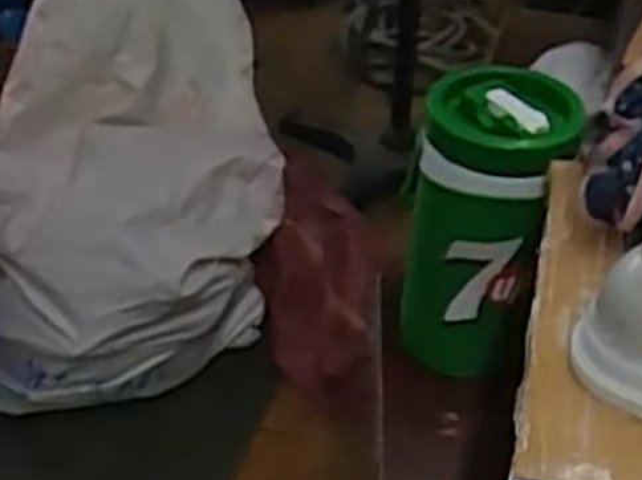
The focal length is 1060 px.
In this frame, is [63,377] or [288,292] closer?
[63,377]

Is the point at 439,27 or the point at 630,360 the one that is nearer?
the point at 630,360

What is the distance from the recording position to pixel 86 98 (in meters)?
1.505

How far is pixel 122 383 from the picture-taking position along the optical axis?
1.548m

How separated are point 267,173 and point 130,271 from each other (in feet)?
0.789

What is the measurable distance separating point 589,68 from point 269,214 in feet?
1.667

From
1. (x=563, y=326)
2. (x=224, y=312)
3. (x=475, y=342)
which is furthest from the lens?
(x=224, y=312)

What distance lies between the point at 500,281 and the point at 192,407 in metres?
0.941

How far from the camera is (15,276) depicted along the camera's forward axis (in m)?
1.503

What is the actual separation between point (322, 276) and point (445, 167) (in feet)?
3.157

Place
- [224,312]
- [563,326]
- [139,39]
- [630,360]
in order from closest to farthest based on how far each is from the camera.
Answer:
[630,360] → [563,326] → [139,39] → [224,312]

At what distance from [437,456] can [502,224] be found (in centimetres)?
19.4

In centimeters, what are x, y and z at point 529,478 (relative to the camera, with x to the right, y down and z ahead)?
(10.7, 12.2, 53.3)

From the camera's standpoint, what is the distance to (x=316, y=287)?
1.744 metres

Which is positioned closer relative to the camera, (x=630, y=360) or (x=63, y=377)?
(x=630, y=360)

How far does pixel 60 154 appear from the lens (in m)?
1.477

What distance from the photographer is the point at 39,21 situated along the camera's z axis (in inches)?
56.59

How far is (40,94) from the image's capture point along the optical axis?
4.823 ft

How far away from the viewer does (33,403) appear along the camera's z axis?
5.171 feet

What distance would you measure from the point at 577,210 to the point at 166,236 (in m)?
0.884

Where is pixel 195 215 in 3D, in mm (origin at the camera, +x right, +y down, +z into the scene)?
(-172, -32, 1482)

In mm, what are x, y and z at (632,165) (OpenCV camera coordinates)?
(189, -45, 648)

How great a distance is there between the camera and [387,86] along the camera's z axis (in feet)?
8.095
